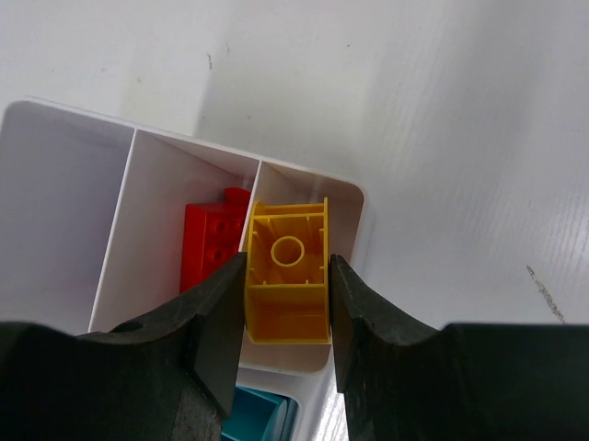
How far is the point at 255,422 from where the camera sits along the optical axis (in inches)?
7.23

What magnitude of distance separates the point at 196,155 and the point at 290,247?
7.8cm

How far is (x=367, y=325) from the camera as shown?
77mm

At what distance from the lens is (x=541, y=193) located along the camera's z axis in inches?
8.33

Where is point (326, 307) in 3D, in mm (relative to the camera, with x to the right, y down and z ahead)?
(9, 34, 137)

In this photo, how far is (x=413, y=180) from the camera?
0.759ft

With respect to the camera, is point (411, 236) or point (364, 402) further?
point (411, 236)

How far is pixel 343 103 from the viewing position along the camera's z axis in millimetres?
248

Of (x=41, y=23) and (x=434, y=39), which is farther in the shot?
(x=41, y=23)

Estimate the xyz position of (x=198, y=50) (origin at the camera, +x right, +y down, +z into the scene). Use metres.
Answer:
(-0.082, -0.132, 0.282)

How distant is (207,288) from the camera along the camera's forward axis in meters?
0.10

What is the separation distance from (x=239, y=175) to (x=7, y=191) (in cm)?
11.9

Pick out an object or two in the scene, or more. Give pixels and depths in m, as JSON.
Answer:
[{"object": "white tray", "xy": [313, 180], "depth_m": 0.183}]

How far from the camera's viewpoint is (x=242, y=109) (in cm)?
26.7

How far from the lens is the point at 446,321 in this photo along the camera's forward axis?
8.63 inches

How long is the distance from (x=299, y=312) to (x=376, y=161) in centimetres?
13.2

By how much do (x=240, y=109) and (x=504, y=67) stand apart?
17.8 centimetres

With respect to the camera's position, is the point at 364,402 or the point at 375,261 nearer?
the point at 364,402
